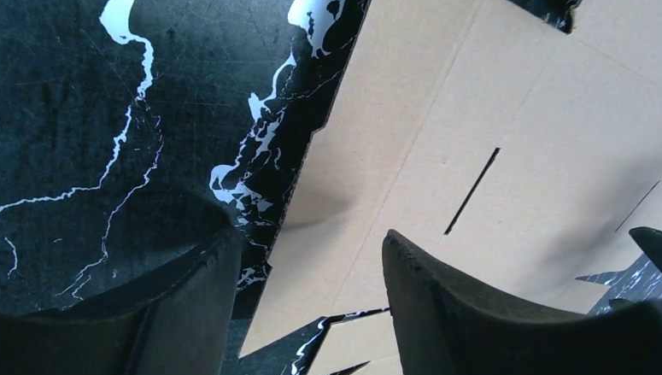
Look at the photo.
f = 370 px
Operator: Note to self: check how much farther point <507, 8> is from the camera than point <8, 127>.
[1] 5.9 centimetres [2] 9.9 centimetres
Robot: 1
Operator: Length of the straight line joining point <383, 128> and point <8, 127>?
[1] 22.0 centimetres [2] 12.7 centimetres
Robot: 2
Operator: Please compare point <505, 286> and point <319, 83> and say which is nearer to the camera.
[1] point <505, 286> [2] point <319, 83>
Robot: 2
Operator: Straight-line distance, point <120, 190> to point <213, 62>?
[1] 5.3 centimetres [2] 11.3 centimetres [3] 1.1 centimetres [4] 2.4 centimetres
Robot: 1
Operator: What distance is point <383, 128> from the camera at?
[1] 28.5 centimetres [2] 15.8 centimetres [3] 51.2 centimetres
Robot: 2
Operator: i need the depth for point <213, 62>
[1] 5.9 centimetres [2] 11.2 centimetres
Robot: 2
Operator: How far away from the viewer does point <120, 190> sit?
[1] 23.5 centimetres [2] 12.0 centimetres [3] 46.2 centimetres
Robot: 2
